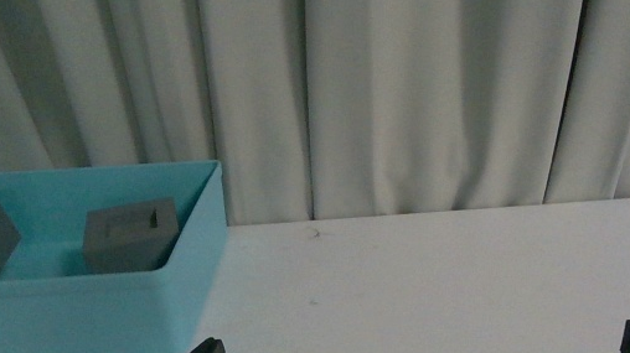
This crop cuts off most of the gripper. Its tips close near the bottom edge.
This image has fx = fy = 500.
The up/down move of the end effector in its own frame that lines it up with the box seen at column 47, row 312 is 8 in down.
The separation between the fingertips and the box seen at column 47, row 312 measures 17 in.
